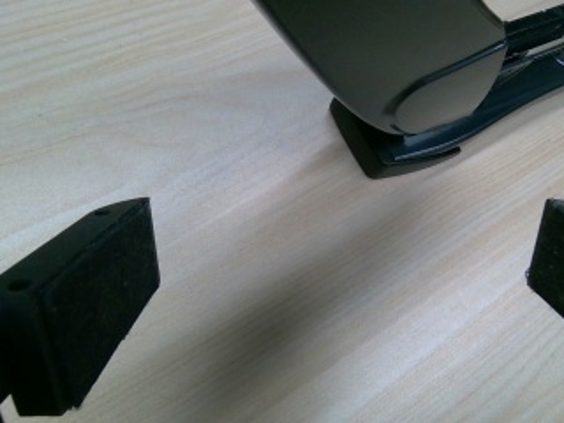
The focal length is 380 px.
true distance point x=390, y=362 to the stapler at x=402, y=60 (cm) ... 11.6
true distance point x=390, y=29 to point x=330, y=20 (cm) ... 1.5
true distance point x=300, y=289 to point x=263, y=29 (cm) ... 13.2
true distance point x=252, y=374 to point x=332, y=90 (cm) ... 10.7
the stapler at x=402, y=60 distance from viewpoint (cm) ... 8.8
